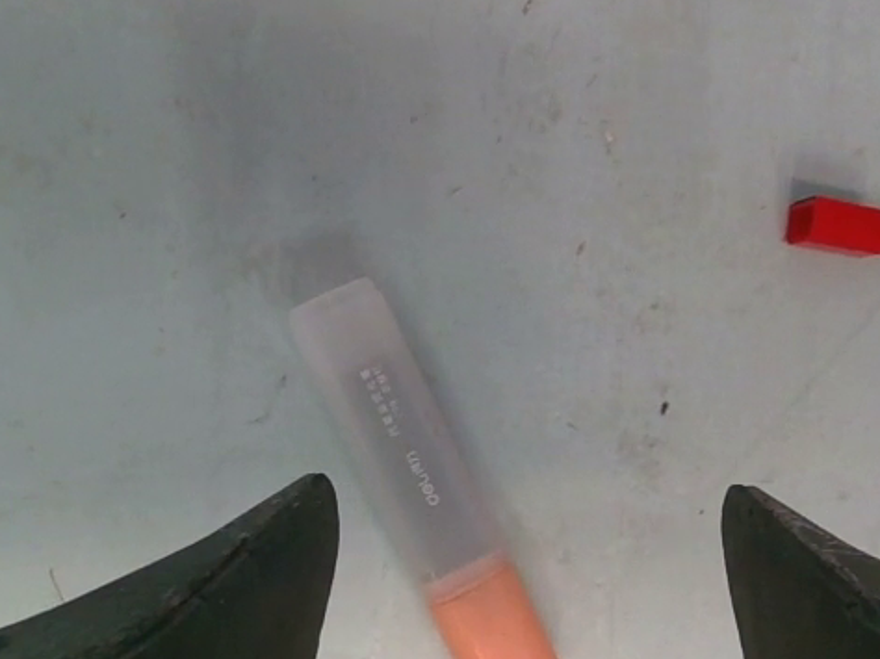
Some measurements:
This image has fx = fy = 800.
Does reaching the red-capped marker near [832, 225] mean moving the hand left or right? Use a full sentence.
Aligning the TCP with the red-capped marker near [832, 225] requires a shift to the right.
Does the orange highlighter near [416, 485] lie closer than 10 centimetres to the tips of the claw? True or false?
True
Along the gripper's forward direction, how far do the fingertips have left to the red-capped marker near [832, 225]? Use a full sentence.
The red-capped marker near [832, 225] lies ahead of the gripper tips, along the gripper axis, by 0.093 metres.
